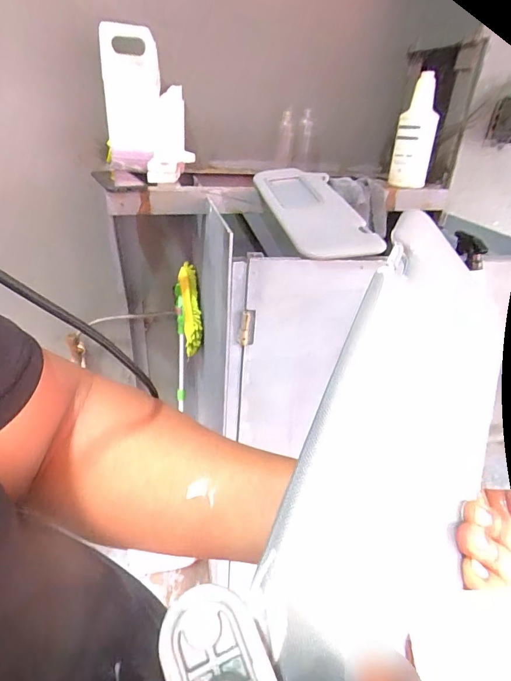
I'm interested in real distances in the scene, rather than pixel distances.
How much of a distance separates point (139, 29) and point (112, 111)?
0.190m

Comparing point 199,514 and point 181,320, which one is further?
point 181,320

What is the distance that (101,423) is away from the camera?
288mm

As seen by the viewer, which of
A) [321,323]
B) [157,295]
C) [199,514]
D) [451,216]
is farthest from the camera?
[157,295]

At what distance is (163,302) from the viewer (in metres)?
1.366

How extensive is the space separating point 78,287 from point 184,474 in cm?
103.0

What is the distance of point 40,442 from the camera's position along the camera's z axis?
0.872 feet

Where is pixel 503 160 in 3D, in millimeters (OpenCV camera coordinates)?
(626, -455, 1021)

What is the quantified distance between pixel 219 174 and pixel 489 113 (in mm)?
668

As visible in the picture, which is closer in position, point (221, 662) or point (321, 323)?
point (221, 662)

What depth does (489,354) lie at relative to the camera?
400 mm

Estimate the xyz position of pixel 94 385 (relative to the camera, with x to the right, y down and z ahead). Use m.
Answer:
(-0.124, 0.035, 0.312)

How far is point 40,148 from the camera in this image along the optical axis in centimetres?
97.6

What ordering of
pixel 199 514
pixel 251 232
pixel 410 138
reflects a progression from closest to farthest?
pixel 199 514 < pixel 410 138 < pixel 251 232

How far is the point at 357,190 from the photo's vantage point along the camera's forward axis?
0.964m

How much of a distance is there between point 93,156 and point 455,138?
2.929 feet

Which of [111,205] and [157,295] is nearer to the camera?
[111,205]

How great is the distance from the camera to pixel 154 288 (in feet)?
4.410

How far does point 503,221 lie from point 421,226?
3.428 feet

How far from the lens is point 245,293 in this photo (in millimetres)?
700

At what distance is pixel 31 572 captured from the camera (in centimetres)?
19.3

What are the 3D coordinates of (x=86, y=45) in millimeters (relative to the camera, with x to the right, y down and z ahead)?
(-369, -642, 879)

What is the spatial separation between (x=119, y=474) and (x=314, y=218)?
2.107 feet
